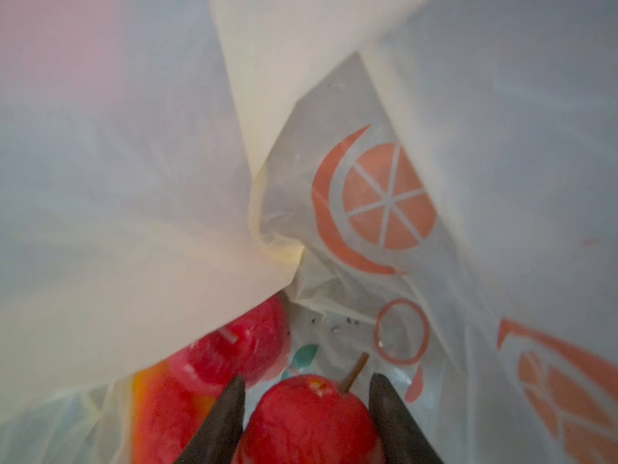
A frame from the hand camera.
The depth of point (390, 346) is 136 millimeters.
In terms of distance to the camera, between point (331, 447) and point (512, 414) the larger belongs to point (512, 414).
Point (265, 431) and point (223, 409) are 14 millimeters apart.
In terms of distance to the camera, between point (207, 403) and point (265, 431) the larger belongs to point (207, 403).
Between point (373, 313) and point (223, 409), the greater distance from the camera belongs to point (373, 313).
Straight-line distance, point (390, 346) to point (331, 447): 79 millimeters.
